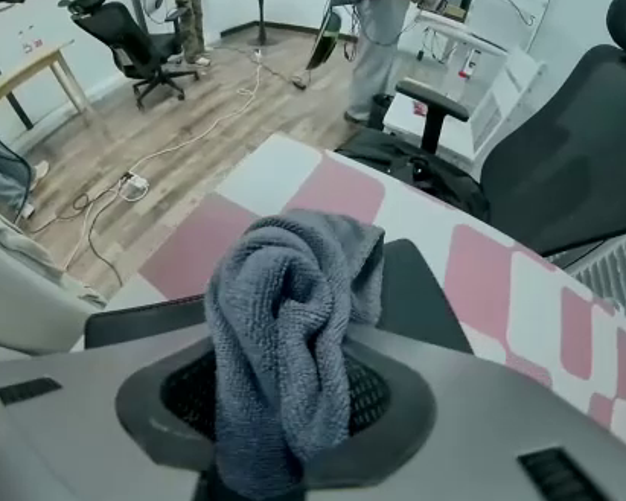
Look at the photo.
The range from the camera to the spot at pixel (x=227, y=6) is 1.9 m.
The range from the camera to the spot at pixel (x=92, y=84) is 1.3 m.
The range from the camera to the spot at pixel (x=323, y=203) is 0.2 m.
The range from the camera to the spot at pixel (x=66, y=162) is 1.0 m.
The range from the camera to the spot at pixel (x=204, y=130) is 1.3 m.
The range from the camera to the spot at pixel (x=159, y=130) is 1.2 m.
